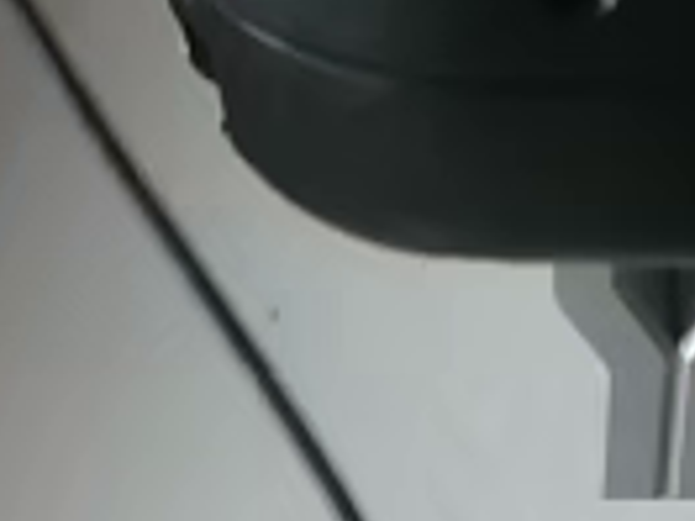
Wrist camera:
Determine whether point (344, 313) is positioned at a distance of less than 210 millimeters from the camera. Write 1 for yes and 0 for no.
0
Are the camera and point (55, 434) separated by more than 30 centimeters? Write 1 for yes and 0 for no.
1
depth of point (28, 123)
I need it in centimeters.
56.3 centimeters
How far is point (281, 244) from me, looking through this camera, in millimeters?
466 millimeters
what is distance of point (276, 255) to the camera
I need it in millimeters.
464 millimeters
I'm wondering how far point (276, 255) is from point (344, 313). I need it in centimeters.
3.8 centimeters
